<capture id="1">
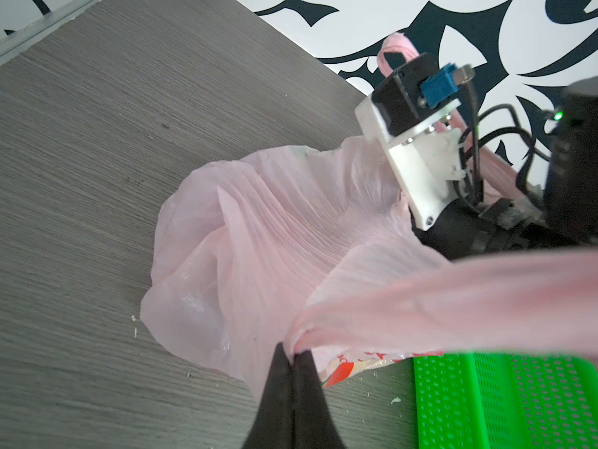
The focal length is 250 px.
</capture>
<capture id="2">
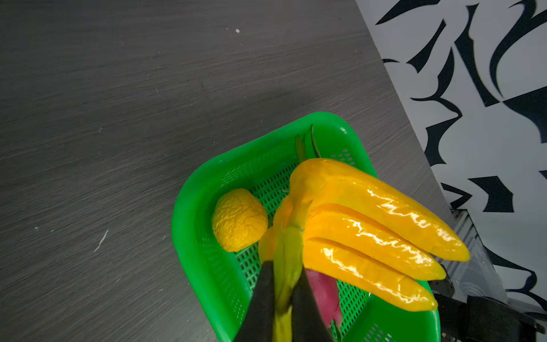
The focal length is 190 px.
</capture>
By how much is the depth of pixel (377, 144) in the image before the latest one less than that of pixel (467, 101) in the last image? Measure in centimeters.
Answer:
30.6 centimeters
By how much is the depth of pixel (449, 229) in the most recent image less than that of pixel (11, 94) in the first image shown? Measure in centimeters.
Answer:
7.8 centimeters
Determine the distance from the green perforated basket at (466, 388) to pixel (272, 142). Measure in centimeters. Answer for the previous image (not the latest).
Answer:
around 35.2 centimeters
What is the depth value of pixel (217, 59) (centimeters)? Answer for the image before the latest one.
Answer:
around 37.9 centimeters
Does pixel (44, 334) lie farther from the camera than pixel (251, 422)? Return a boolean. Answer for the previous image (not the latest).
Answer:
false
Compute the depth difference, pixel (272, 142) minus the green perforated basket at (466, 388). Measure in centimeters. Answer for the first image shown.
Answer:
around 11.5 centimeters
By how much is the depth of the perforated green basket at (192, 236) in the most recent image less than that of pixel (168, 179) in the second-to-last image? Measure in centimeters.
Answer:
9.9 centimeters
